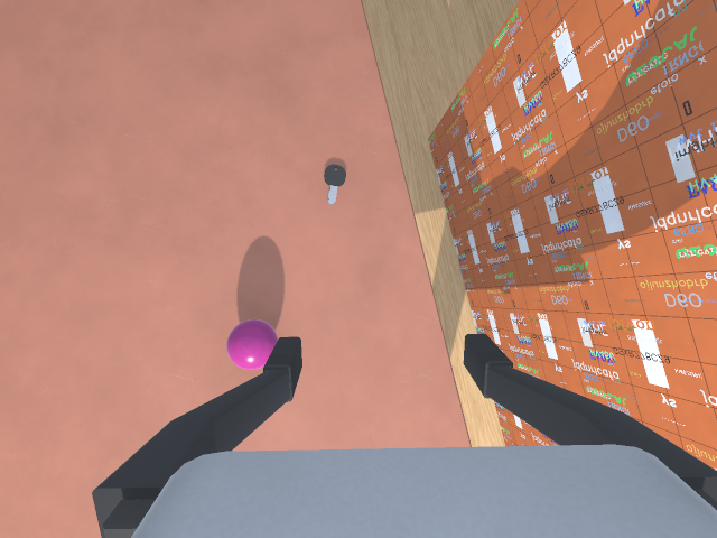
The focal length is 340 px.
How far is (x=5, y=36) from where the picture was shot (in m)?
0.320

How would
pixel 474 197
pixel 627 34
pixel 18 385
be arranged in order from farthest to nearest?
pixel 474 197 → pixel 627 34 → pixel 18 385

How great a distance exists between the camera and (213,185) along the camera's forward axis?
0.328 m

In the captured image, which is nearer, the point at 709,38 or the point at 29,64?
the point at 29,64

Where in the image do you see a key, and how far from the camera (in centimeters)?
[334,181], 33.6 centimeters

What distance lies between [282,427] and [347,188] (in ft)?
0.767

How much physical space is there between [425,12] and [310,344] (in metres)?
1.273

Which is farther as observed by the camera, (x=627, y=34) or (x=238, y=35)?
(x=627, y=34)

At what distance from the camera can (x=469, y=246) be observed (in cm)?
98.9

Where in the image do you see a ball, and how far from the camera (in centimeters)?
(251,343), 27.8 centimeters

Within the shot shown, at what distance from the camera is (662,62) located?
400 mm

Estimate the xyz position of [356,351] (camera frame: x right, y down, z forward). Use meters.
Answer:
(-0.002, 0.079, 0.328)

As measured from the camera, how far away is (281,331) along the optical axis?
32.3 cm

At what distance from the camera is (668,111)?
405 mm

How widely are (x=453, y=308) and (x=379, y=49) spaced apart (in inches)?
34.33

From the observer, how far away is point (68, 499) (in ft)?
0.960

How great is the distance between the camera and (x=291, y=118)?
34.1 centimetres

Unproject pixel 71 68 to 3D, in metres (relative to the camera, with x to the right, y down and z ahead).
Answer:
(-0.270, -0.188, 0.324)

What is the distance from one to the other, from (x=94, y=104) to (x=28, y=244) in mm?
142
